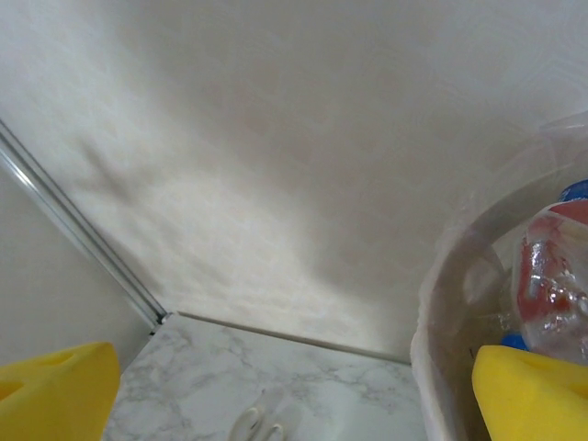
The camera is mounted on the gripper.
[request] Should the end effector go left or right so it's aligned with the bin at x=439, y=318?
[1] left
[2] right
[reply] 2
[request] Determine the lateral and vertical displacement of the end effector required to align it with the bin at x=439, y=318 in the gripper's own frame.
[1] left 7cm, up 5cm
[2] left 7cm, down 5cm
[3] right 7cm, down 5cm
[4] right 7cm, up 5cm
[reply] 3
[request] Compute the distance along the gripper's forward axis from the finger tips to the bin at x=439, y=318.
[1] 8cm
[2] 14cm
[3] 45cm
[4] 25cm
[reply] 1
